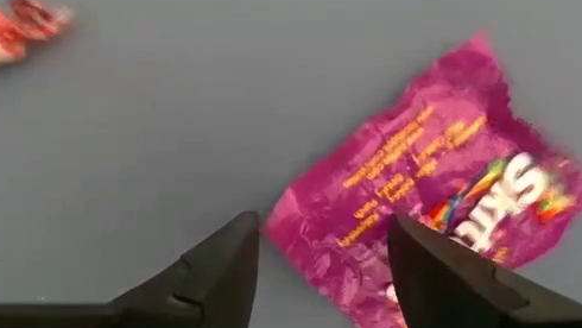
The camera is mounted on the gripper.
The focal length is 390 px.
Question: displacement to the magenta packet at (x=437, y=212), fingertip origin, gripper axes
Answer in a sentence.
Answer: The fingertips need to go 33 mm right, 1 mm up and 5 mm forward.

